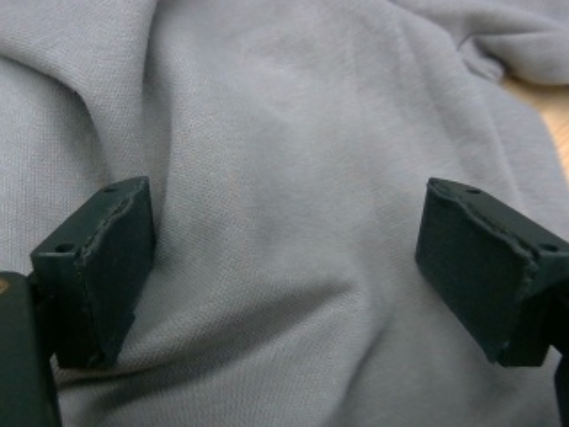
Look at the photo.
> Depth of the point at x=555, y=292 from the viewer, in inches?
approx. 2.8 in
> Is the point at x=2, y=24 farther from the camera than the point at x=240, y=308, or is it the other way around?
the point at x=2, y=24
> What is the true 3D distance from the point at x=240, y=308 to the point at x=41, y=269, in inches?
approx. 1.6 in
